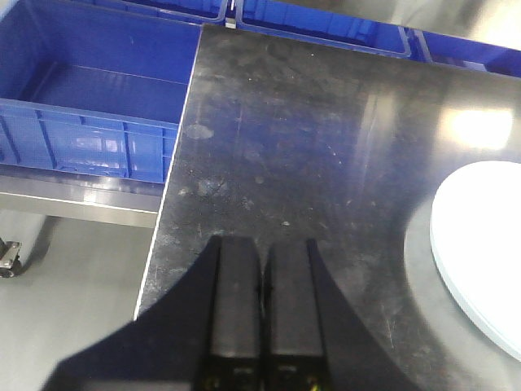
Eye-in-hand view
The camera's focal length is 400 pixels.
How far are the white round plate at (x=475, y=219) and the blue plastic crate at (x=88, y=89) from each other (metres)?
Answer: 0.842 m
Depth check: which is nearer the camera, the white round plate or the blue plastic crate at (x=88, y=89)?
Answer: The white round plate
